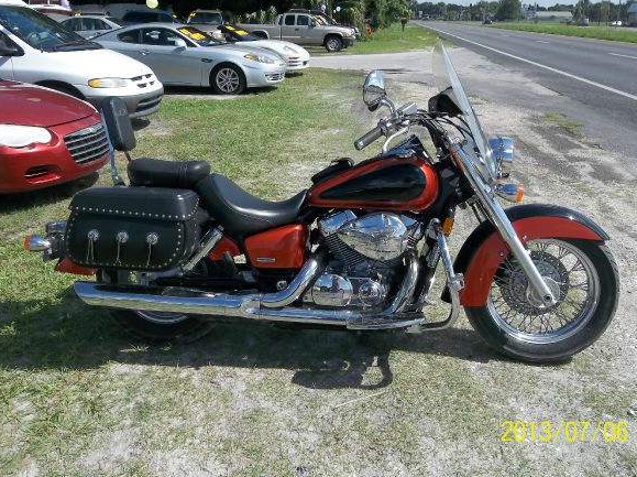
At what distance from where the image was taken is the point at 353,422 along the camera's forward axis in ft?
8.62

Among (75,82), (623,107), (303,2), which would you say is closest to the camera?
(75,82)

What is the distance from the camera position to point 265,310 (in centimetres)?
281

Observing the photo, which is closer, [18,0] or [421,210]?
[421,210]

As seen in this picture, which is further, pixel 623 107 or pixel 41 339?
pixel 623 107

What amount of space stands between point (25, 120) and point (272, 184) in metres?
2.35

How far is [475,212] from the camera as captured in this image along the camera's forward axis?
296cm

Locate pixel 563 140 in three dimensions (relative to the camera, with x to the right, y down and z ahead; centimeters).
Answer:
(346, -138, 773)

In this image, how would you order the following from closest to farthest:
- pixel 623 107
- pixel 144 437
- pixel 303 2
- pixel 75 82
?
pixel 144 437, pixel 75 82, pixel 623 107, pixel 303 2

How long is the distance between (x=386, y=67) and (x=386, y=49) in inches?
381

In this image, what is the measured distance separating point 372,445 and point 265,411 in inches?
21.8

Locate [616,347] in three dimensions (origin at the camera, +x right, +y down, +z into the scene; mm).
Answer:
(1715, 626, 3171)

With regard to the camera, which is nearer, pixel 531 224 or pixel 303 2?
pixel 531 224

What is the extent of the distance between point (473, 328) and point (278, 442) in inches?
53.9

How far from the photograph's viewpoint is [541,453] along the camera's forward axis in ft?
8.01

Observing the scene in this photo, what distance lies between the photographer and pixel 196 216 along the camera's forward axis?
2.78 metres

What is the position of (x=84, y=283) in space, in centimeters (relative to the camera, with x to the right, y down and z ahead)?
(-126, 24, 292)

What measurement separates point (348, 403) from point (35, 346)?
1.83 m

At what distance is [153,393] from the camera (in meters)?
2.81

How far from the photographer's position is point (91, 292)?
9.47 ft

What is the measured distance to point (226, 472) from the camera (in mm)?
2340

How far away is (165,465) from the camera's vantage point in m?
2.37

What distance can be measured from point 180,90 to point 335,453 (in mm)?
10923
